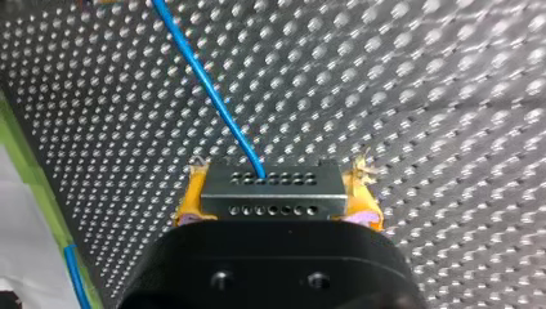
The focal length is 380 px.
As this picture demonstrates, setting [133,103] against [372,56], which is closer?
[372,56]

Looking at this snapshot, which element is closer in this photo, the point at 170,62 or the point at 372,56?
the point at 372,56

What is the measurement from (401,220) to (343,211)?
24.2cm

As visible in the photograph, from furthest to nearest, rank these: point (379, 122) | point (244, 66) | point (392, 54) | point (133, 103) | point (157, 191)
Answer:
point (157, 191)
point (133, 103)
point (244, 66)
point (379, 122)
point (392, 54)

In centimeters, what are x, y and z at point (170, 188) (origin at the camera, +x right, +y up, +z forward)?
(-11.1, -3.3, 42.4)

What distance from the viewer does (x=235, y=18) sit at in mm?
309

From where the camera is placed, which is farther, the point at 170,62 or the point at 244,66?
the point at 170,62

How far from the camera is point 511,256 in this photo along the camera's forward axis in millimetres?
309

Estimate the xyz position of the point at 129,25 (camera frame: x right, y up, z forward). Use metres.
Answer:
(-0.128, 0.121, 0.349)

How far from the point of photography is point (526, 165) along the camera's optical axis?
0.901ft

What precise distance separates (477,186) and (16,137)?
51.8 centimetres

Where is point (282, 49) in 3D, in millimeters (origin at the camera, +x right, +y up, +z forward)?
(9, 87, 305)

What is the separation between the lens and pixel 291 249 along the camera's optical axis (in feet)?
0.27

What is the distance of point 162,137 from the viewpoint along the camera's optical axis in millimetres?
395

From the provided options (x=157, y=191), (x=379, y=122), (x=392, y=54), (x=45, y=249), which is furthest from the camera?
(x=45, y=249)

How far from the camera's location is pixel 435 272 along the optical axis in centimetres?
34.2

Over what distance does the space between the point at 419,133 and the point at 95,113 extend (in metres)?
0.33

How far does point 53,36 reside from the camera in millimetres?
391

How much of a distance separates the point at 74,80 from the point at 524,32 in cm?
40.0

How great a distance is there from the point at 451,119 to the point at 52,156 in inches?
17.66

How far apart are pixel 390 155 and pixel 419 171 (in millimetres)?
25

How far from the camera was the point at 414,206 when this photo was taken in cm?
32.1

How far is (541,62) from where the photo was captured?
0.24m
